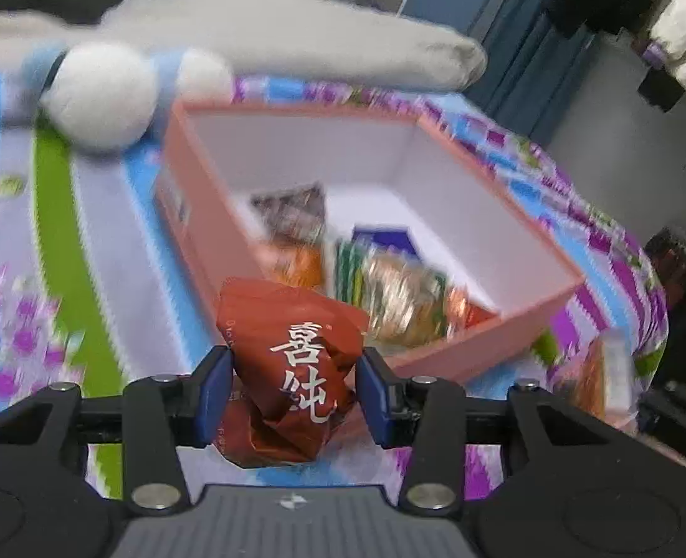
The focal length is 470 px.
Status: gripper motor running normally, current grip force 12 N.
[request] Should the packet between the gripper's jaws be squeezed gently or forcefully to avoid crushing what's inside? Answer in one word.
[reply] Gently
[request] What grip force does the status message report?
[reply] The reported grip force is 12 N.
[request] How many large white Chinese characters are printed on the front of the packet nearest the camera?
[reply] Two characters
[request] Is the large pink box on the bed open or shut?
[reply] The large pink box is open.
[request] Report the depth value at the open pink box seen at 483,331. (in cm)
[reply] ~33.1 cm
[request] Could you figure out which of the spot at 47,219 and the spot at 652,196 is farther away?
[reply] the spot at 652,196
